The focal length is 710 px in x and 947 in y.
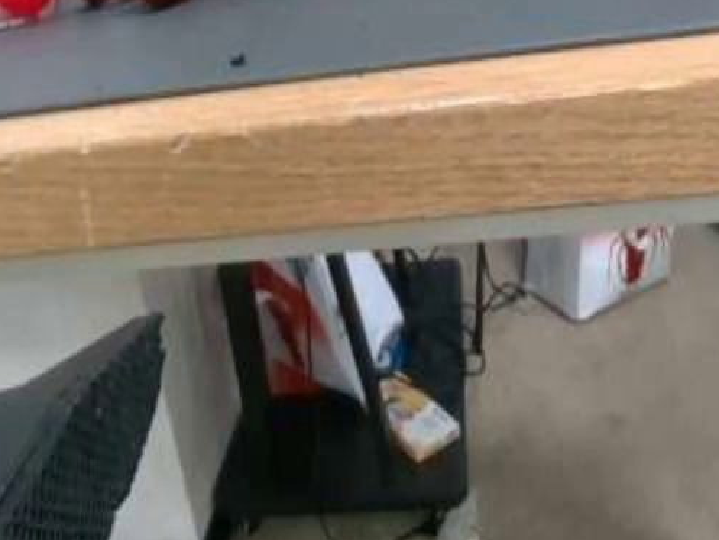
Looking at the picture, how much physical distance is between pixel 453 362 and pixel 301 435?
1.012ft

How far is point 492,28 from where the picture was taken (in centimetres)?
21.0

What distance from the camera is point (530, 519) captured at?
45.39 inches

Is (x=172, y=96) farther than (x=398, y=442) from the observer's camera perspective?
No

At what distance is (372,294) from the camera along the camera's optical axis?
4.349ft

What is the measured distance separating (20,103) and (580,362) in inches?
54.16

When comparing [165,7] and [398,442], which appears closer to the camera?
[165,7]

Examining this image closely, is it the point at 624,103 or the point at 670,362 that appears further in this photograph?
the point at 670,362

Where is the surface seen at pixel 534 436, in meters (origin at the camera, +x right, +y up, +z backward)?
(0.333, -0.238, -1.304)

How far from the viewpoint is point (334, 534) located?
1188mm

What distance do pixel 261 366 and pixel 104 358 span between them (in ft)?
3.798

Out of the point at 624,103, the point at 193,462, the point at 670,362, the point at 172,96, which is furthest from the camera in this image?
the point at 670,362

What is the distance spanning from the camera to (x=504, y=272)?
176.5 centimetres

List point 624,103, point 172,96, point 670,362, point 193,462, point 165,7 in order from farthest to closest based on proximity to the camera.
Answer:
point 670,362
point 193,462
point 165,7
point 172,96
point 624,103

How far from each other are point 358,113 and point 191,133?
4.2 centimetres

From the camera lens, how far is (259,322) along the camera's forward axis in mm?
1309

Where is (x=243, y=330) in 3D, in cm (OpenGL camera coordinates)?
(-19.8, -8.1, -122.5)

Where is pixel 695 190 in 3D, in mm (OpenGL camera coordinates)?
(79, 14, -162)

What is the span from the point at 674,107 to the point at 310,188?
87mm

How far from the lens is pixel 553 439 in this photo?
1.290m

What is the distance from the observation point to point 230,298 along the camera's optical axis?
1205 millimetres

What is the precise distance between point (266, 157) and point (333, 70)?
36 millimetres

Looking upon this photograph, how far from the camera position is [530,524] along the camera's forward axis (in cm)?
114.2
